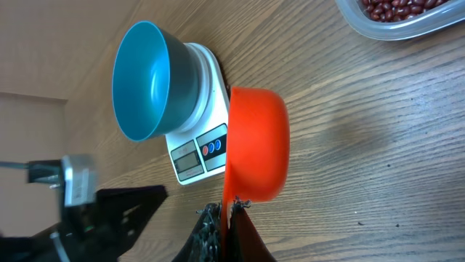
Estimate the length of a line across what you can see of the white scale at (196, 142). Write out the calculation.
Physical span ≈ 21.4 cm
Edge pixels: (193, 182), (202, 45)
Span in the image = √((202 − 193)² + (182 − 45)²) = 137 px
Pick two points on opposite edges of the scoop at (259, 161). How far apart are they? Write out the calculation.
Physical span ≈ 2.8 cm
Edge pixels: (226, 159), (287, 163)
Span in the image = √((287 − 226)² + (163 − 159)²) = 61 px
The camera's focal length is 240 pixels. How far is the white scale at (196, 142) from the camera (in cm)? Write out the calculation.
Distance = focal length × physical span ÷ span in the image = 240 × 21.4 ÷ 137 = 37.5 cm
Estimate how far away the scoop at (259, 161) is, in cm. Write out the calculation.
Distance = focal length × physical span ÷ span in the image = 240 × 2.8 ÷ 61 = 11.0 cm
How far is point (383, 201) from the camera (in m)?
0.222
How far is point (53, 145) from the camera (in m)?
0.869
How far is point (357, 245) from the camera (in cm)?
23.6
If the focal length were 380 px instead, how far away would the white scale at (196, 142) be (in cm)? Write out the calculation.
Distance = focal length × physical span ÷ span in the image = 380 × 21.4 ÷ 137 = 59.4 cm
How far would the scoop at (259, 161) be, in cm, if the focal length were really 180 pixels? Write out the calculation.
Distance = focal length × physical span ÷ span in the image = 180 × 2.8 ÷ 61 = 8.3 cm
